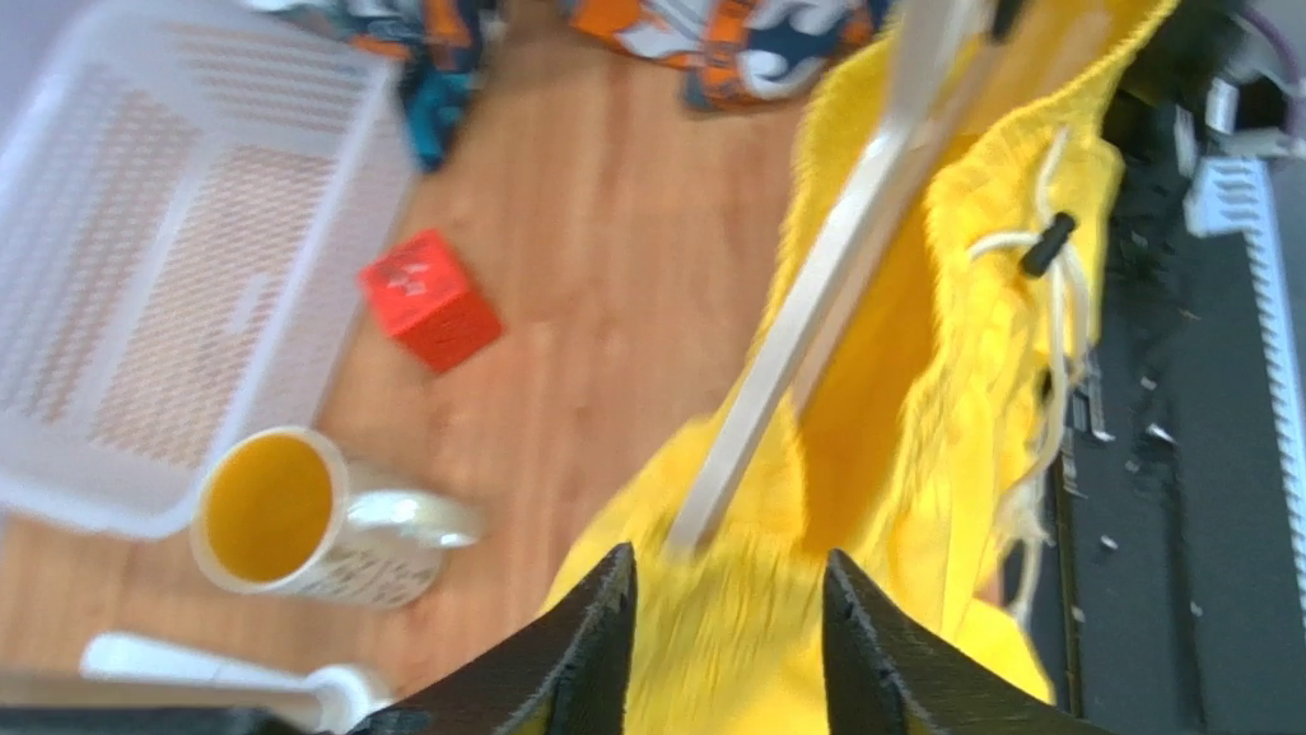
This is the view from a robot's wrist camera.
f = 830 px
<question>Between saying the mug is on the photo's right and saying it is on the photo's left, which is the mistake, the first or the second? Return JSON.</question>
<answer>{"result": "the first"}</answer>
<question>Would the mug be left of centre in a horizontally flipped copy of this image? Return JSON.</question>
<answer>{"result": "no"}</answer>
